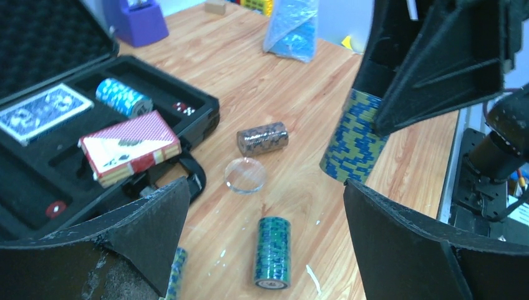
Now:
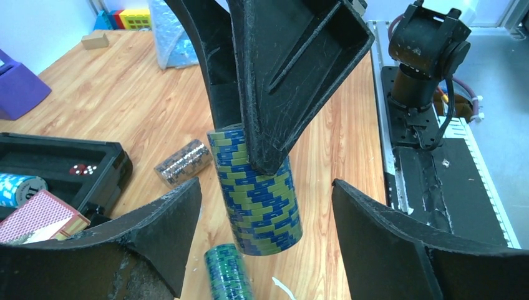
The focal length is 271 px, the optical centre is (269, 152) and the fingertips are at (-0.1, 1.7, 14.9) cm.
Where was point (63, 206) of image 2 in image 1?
[168, 130]
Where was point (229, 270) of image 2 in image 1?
[279, 240]
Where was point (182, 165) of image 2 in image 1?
[262, 139]
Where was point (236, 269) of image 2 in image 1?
[285, 242]
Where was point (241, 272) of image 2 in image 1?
[288, 246]
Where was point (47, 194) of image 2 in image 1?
[158, 115]
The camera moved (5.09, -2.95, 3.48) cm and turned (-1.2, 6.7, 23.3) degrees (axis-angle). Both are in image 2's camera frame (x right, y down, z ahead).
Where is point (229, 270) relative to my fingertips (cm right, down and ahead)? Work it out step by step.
Same point in image 1: (279, 240)
Lens distortion: small
Corrected for the turn = (279, 240) rotated by (1.2, -6.7, -23.3) degrees = (281, 229)
Shift in x = 281 − 229 = 52 px
Pixels from centre = 281 − 269 = 12 px
Depth = (focal length × move right − pixels from centre × move ahead) / shift = (271 × 5.09 − 12 × 3.48) / 52 = (1379.39 − 41.76) / 52 = 1337.63 / 52 = 25.7 cm
Right of the camera ≈ -3.9 cm
Down from the camera ≈ 11.4 cm
Offset = (right, down, depth) − fingertips = (-3.9, 11.4, 25.7) − (-0.1, 1.7, 14.9) = (-3.8, 9.7, 10.8) cm
Between the fingers? no
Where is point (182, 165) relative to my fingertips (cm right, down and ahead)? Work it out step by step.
Same point in image 1: (262, 139)
Lens distortion: small
Corrected for the turn = (262, 139) rotated by (1.2, -6.7, -23.3) degrees = (225, 144)
Shift in x = 225 − 182 = 43 px
Pixels from centre = 225 − 269 = -44 px
Depth = (focal length × move right − pixels from centre × move ahead) / shift = (271 × 5.09 − (-44) × 3.48) / 43 = (1379.39 − (-153.12)) / 43 = 1532.51 / 43 = 35.6 cm
Right of the camera = (x − centre x) × depth / focal length = (182 − 269) × 35.6 / 271 = -11.4 cm
Down from the camera = (y − centre y) × depth / focal length = (165 − 152) × 35.6 / 271 = 1.7 cm
Offset = (right, down, depth) − fingertips = (-11.4, 1.7, 35.6) − (-0.1, 1.7, 14.9) = (-11.3, 0.0, 20.7) cm
Between the fingers? no
